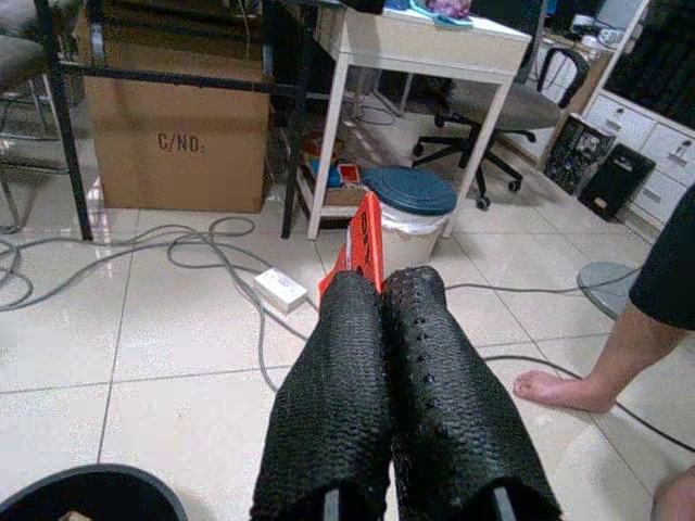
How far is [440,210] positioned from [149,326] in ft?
2.574

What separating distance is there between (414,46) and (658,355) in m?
0.935

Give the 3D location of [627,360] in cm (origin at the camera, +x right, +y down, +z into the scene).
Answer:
(60.9, 22.9, 95.5)

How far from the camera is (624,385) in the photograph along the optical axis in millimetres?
999

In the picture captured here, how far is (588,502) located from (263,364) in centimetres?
75.2

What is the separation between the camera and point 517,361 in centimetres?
118.5

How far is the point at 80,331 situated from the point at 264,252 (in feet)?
1.745

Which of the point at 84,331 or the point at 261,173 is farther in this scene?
the point at 261,173

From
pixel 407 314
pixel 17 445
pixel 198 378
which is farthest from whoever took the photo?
pixel 198 378

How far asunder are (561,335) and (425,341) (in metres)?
1.398

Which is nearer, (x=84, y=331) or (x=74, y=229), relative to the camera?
(x=84, y=331)

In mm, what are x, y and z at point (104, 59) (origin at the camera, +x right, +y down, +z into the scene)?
(-568, -461, 1028)

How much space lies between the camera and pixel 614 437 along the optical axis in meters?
1.048

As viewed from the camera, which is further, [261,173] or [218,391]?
[261,173]

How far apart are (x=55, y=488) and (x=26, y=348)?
21.52 inches

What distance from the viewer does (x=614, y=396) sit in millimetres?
1023

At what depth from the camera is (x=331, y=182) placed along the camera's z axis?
1.449 m

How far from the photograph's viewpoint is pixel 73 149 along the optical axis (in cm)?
110.6

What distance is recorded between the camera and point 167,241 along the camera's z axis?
51.85 inches

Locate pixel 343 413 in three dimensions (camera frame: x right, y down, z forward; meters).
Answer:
(0.000, 0.020, 0.055)

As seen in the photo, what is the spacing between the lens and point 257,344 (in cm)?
107.9

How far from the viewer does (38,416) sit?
85.3 centimetres

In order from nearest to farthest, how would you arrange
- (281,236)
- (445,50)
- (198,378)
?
(198,378) < (445,50) < (281,236)
